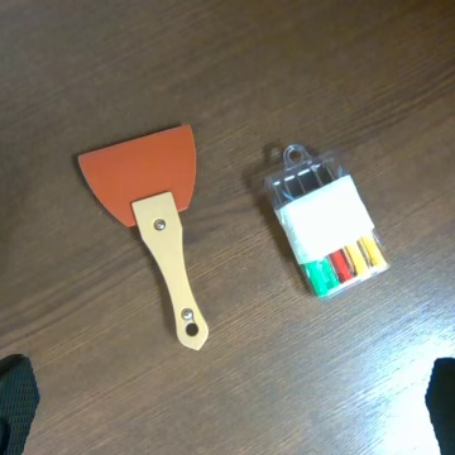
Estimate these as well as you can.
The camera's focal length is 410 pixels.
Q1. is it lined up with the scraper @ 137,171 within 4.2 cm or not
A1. no

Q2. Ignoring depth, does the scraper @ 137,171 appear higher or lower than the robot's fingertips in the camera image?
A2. higher

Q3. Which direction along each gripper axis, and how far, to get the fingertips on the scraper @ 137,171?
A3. 7.8 cm left, then 3.0 cm down, then 26.2 cm forward

